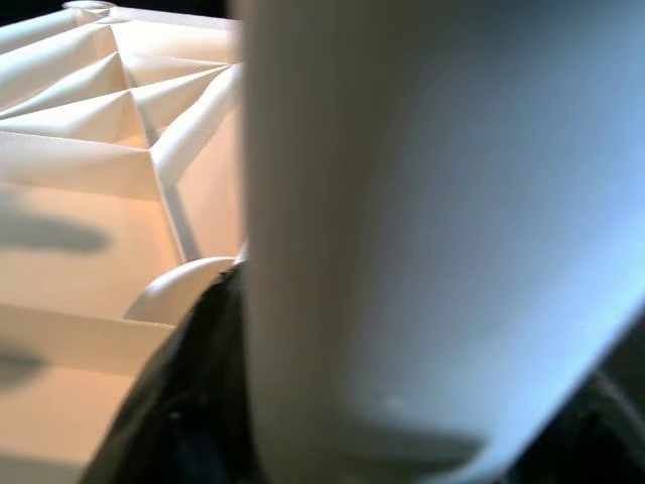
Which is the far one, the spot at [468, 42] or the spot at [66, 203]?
I'd go with the spot at [66, 203].
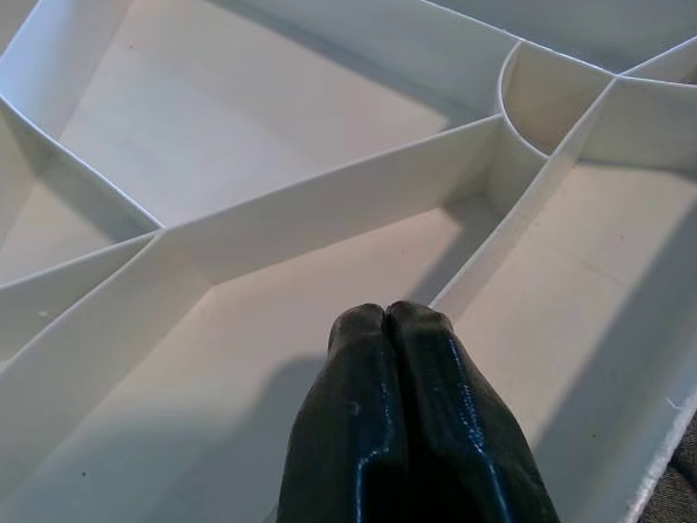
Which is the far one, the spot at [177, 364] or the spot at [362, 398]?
I'd go with the spot at [177, 364].
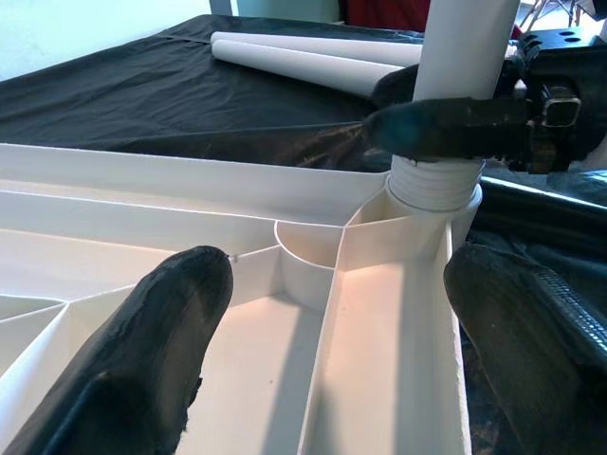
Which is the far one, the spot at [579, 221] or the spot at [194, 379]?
I'd go with the spot at [579, 221].
